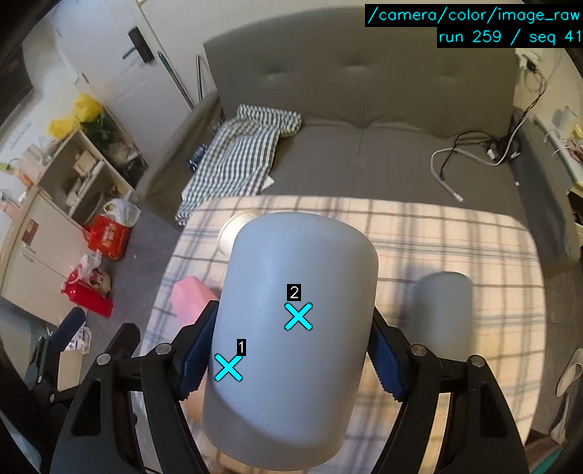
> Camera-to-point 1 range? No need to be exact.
Looks like 71 mm.
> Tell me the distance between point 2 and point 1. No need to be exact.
Around 33 mm.
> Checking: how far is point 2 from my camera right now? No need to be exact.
Depth: 71 mm.
